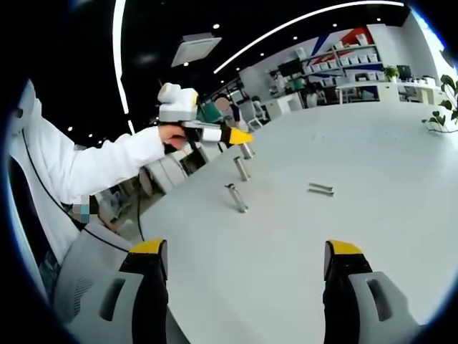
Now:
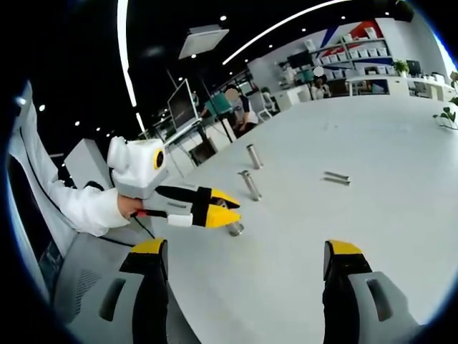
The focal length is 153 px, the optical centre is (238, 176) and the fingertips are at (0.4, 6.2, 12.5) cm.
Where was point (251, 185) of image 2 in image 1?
[237, 197]
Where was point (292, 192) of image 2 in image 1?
[277, 204]
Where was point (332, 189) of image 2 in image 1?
[317, 200]
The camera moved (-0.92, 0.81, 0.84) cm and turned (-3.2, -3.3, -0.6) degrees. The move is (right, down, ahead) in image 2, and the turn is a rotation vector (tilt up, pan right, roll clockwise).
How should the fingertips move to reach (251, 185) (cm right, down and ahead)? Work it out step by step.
Match in image 1: (237, 197)
Lens distortion: small
With the camera's turn undone = (237, 197) rotated by (3.2, 3.3, 0.6) degrees = (246, 188)
Parallax in x = 246 - 251 = -5 px, too small to triangulate
Depth ~ 27.1 cm
Right of the camera = (x - centre x) * depth / focal length = (251 - 238) * 27.1 / 153 = 2.3 cm
Down from the camera = (y - centre y) * depth / focal length = (185 - 176) * 27.1 / 153 = 1.6 cm
Offset = (right, down, depth) - fingertips = (2.3, 1.6, 27.1) - (0.4, 6.2, 12.5) = (1.9, -4.6, 14.6) cm
Between the fingers? no
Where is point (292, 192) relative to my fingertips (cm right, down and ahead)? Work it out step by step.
Match in image 1: (277, 204)
Lens distortion: small
With the camera's turn undone = (277, 204) rotated by (3.2, 3.3, 0.6) degrees = (286, 196)
Parallax in x = 286 - 292 = -6 px, too small to triangulate
Depth ~ 26.1 cm
Right of the camera ~ 9.7 cm
Down from the camera ~ 2.9 cm
Offset = (right, down, depth) - fingertips = (9.7, 2.9, 26.1) - (0.4, 6.2, 12.5) = (9.3, -3.3, 13.6) cm
Between the fingers? no
